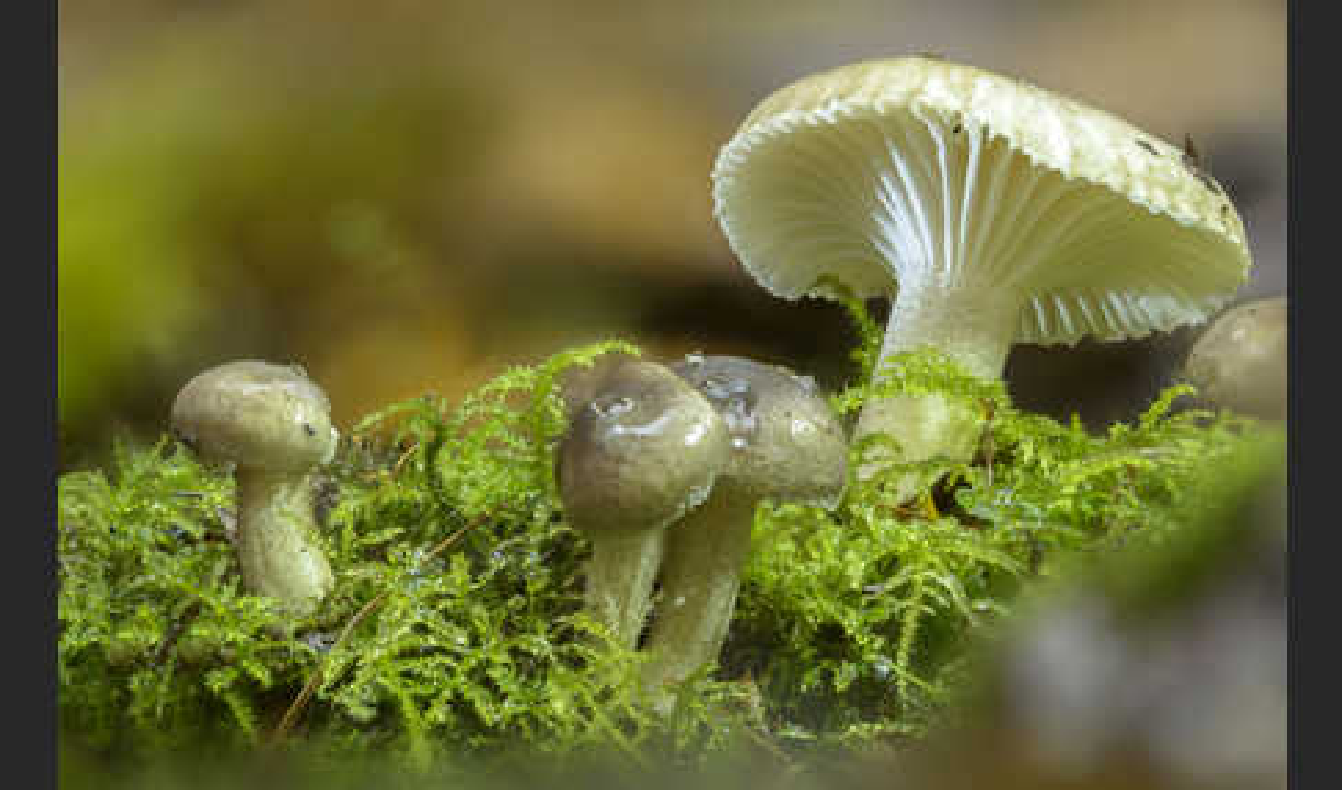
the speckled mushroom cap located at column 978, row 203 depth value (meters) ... 0.159
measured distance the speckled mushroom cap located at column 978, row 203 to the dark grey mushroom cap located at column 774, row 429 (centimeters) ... 5.7
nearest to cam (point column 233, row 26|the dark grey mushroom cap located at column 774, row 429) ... dark grey mushroom cap located at column 774, row 429
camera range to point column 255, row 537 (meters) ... 0.127
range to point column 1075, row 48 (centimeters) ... 13.1
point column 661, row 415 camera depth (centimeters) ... 10.7
